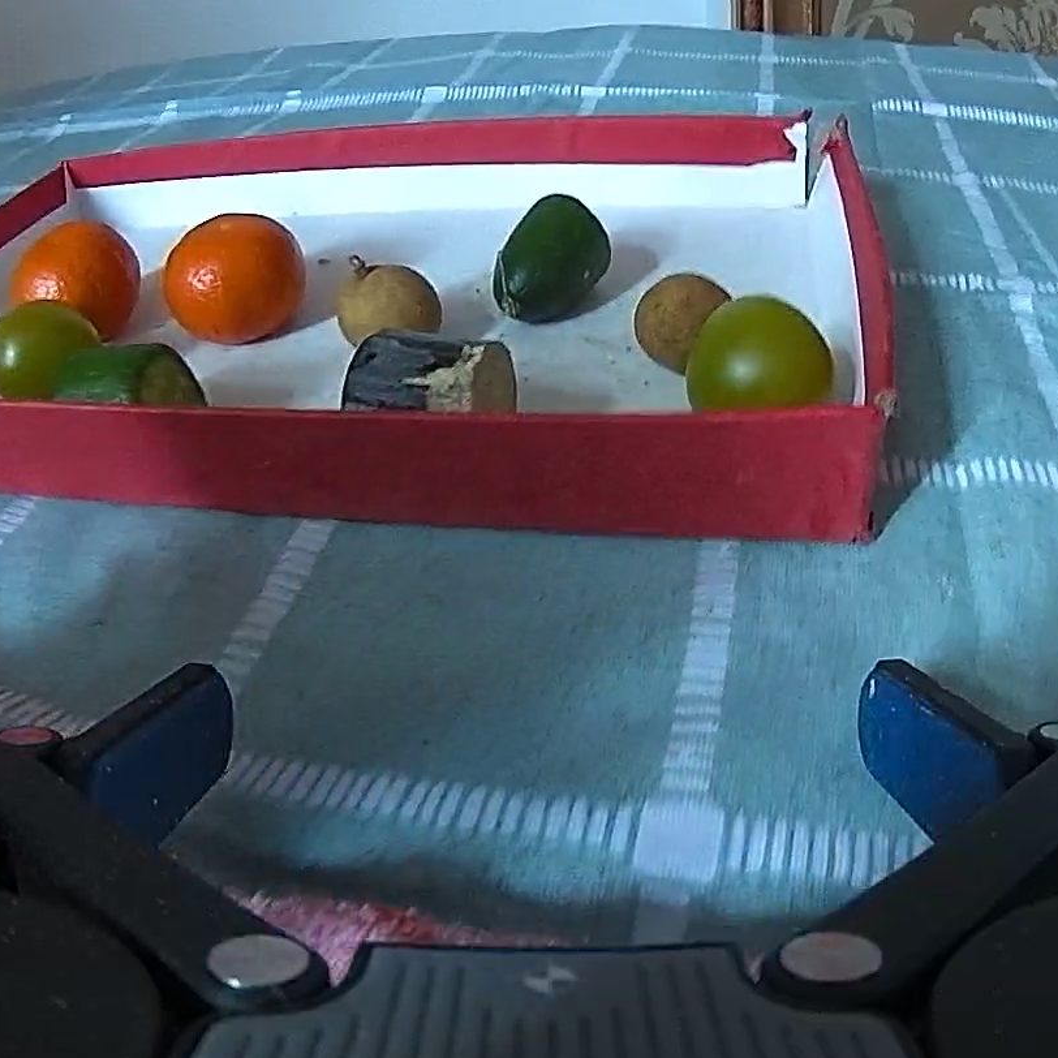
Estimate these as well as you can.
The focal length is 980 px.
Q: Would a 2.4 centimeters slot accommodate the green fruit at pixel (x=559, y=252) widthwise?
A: no
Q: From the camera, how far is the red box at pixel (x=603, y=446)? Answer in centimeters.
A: It's about 18.5 centimeters away.
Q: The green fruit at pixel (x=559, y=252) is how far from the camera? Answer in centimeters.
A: It's roughly 27.2 centimeters from the lens.
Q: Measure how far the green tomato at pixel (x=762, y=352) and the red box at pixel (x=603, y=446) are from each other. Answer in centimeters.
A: 4.6 centimeters or so.
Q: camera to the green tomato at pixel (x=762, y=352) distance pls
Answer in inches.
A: The depth is 8.1 inches.
